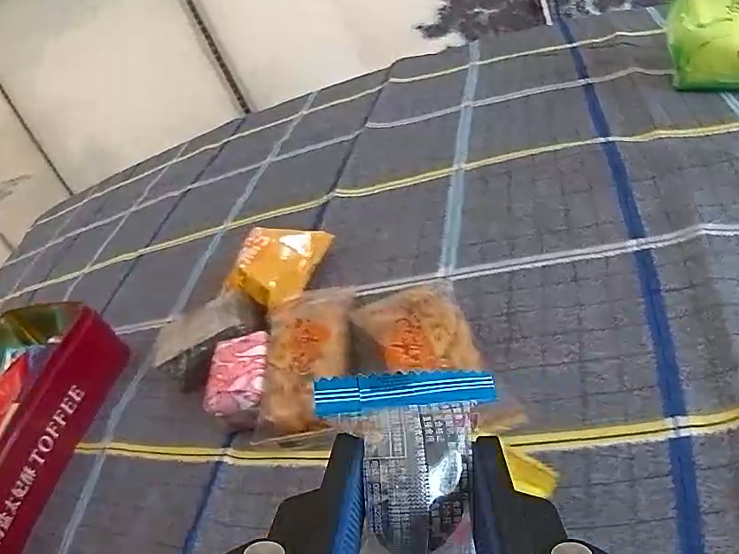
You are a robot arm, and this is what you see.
With the green tissue pack as the reference, the yellow candy packet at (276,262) lies to the left in the picture.
Sliding the yellow candy packet over to the green tissue pack would move it in the image in this vertical direction: up.
